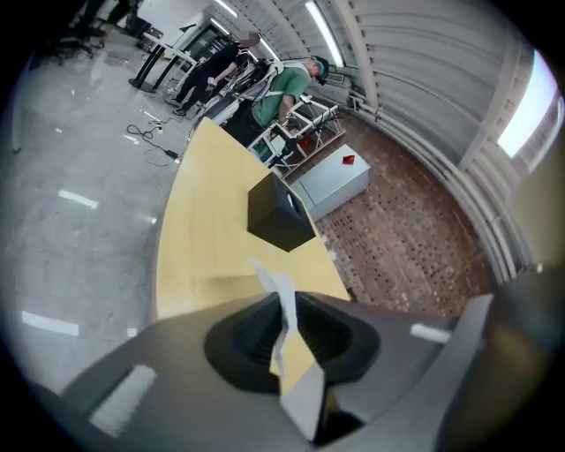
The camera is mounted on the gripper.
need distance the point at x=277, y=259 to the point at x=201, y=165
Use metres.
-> 0.2 metres
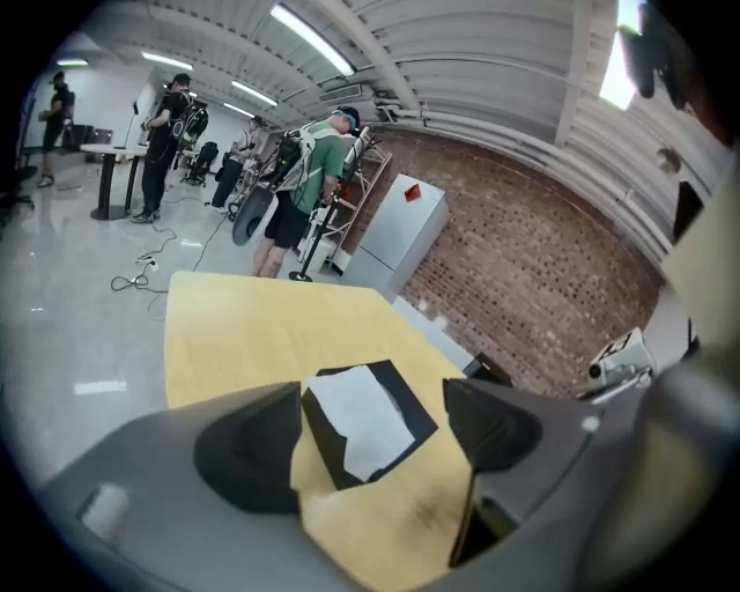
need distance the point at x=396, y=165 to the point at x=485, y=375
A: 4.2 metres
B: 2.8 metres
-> B: 2.8 metres
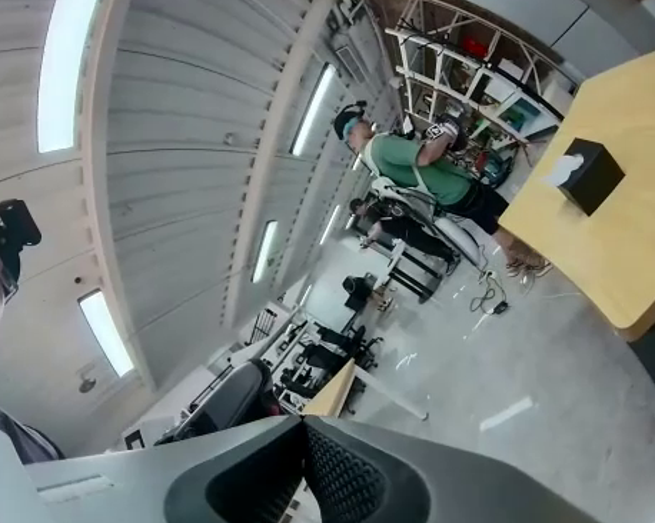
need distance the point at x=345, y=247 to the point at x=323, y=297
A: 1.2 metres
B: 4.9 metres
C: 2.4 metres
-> A: 1.2 metres
